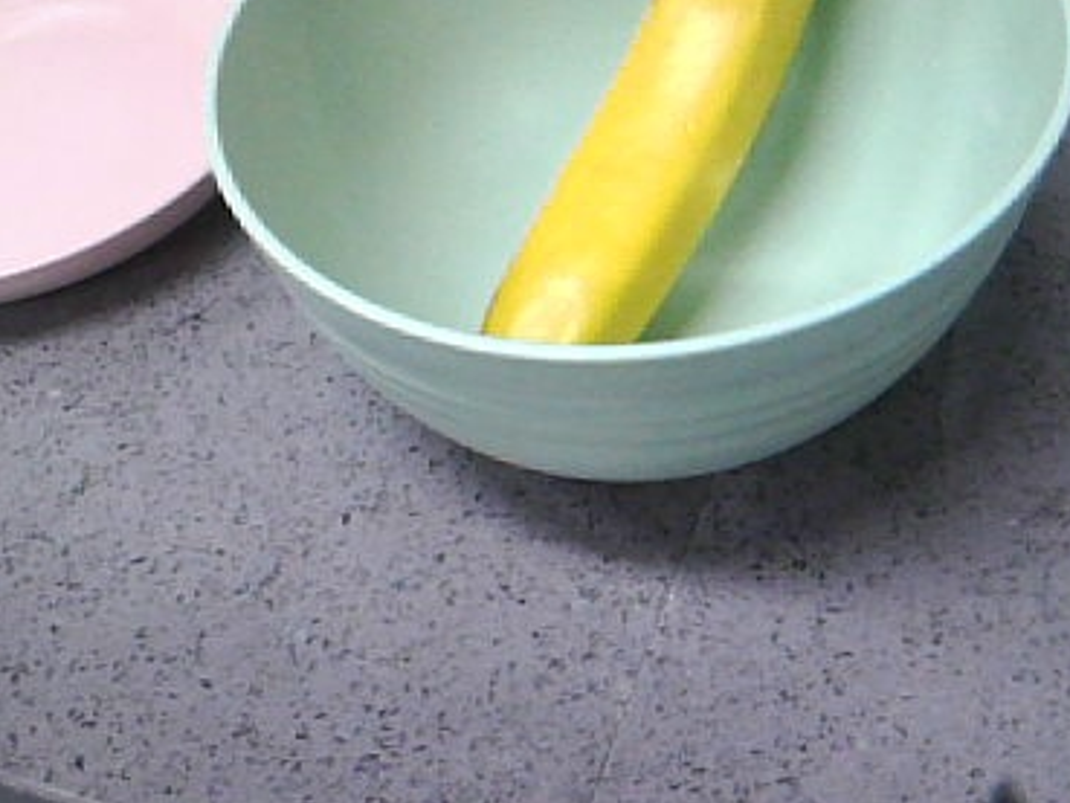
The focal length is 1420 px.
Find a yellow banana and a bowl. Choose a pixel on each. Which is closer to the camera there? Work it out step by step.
Yellow banana: at (668, 143), depth: about 35.2 cm
Bowl: at (416, 62), depth: about 39.0 cm
Compare the depths: 35.2 < 39.0
Closer: yellow banana
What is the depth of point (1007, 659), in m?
0.33
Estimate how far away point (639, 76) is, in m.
0.36
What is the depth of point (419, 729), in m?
0.34
